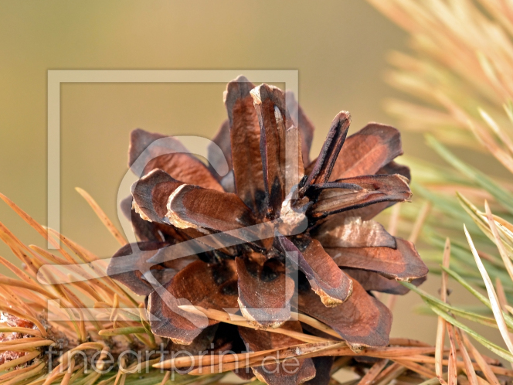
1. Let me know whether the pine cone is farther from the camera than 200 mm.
no
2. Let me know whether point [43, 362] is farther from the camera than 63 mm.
yes
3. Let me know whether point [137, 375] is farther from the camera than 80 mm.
yes
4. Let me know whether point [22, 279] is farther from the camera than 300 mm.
no
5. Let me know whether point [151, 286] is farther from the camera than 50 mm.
yes
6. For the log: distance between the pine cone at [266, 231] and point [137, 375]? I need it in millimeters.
roughly 29 mm
